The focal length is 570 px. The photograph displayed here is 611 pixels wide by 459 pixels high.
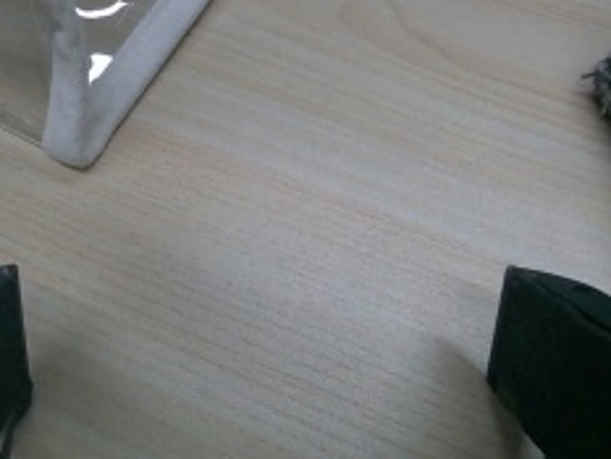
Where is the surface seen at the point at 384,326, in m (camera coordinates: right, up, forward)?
(0.014, -0.018, 0.110)

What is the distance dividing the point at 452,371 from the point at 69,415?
0.225 feet

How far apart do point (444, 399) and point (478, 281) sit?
0.084 feet

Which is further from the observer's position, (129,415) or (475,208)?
(475,208)

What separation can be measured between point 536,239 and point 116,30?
10.9 centimetres

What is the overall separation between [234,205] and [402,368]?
46mm

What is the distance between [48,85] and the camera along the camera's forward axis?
0.13m

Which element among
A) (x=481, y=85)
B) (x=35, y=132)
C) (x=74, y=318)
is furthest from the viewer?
(x=481, y=85)

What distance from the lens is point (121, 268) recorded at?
0.353 ft

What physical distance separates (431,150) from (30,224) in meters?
0.09

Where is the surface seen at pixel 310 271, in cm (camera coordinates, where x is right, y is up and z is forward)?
(0.1, -0.8, 11.4)

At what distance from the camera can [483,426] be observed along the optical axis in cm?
10.3

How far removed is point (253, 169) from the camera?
12.4 cm

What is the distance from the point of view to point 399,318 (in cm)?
11.1

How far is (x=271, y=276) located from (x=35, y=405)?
4.9 cm

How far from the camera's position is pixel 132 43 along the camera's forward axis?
0.455 ft

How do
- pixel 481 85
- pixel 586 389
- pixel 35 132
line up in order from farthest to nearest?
pixel 481 85
pixel 35 132
pixel 586 389

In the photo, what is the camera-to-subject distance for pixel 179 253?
4.38 inches

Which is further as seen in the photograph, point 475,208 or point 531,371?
point 475,208

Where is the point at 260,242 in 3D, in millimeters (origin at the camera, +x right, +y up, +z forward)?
(-9, -3, 115)

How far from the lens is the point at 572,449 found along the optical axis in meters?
0.08

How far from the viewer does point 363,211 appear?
12.3cm

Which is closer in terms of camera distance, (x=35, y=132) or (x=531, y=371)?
(x=531, y=371)
